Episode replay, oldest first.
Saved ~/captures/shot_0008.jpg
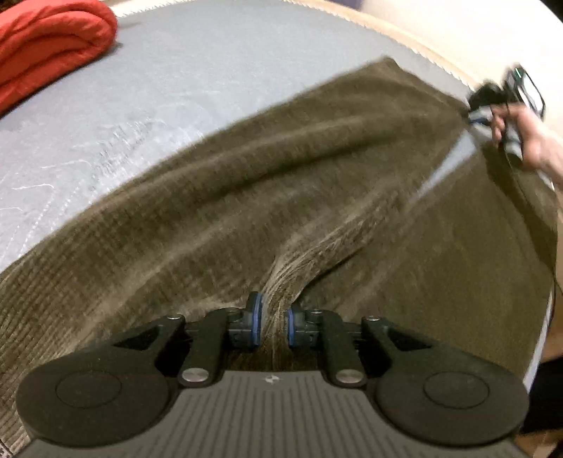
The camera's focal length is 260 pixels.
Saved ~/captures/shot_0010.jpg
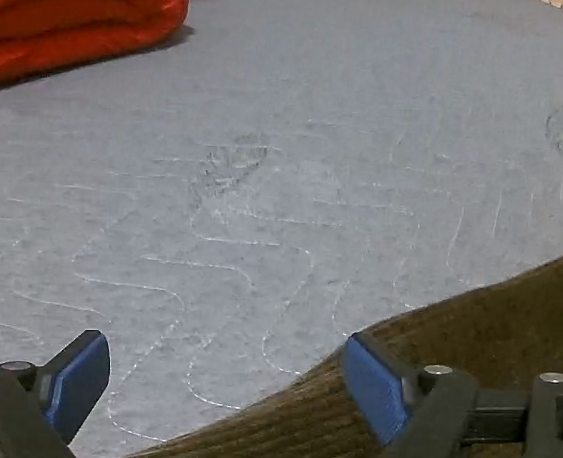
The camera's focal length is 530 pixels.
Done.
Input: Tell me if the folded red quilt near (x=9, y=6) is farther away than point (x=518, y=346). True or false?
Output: true
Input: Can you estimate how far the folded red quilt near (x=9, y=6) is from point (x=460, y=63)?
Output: ~0.673 metres
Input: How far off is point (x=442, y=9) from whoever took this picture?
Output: ~0.972 metres
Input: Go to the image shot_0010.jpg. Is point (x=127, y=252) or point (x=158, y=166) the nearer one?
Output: point (x=127, y=252)
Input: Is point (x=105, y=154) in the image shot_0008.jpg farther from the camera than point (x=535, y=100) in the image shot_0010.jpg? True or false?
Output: false
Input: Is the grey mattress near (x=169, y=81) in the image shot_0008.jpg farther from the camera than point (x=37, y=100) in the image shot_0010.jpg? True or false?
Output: false
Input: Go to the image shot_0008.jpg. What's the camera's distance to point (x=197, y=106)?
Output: ~0.321 metres
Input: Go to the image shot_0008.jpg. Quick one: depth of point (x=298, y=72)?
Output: ~0.407 metres
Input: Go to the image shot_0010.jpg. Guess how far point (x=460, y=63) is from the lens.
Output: ~0.737 metres
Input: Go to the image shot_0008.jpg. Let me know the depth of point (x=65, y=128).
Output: ~0.285 metres
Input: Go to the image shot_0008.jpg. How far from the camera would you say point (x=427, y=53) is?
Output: ~0.612 metres
